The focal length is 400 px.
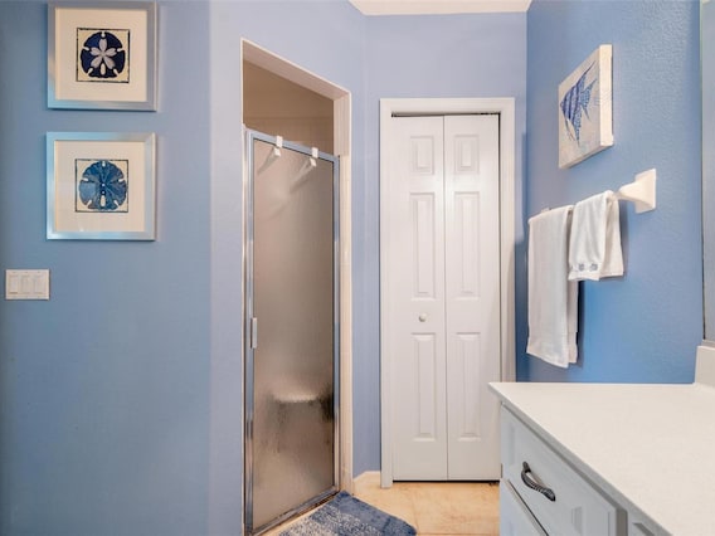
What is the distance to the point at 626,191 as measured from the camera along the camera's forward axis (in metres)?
1.17

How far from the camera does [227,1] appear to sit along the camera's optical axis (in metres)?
1.61

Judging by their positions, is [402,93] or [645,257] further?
[402,93]

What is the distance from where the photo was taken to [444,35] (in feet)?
7.22

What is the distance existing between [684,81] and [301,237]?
4.94 feet

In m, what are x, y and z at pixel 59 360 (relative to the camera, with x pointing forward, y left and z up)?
(1.50, 1.12, -0.35)

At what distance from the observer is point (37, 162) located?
149 cm

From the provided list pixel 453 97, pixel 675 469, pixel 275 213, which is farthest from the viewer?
pixel 453 97

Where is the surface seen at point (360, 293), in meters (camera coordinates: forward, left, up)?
(2.19, -0.02, -0.14)

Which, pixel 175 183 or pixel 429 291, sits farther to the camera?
pixel 429 291

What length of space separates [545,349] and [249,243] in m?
1.34

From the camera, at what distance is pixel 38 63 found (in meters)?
1.49

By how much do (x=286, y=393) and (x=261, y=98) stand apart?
2.50 metres

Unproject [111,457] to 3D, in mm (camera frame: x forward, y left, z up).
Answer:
(1507, 929, -716)

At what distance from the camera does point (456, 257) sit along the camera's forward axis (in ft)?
7.23

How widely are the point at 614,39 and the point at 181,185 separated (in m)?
1.63

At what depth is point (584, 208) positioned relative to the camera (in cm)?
136

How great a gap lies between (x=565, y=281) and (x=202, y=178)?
1468 mm

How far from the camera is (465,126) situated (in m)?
2.22

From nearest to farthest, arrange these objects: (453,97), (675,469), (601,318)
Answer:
(675,469) → (601,318) → (453,97)

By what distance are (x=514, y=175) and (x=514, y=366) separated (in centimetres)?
105

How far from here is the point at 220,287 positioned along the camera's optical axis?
1.61 m
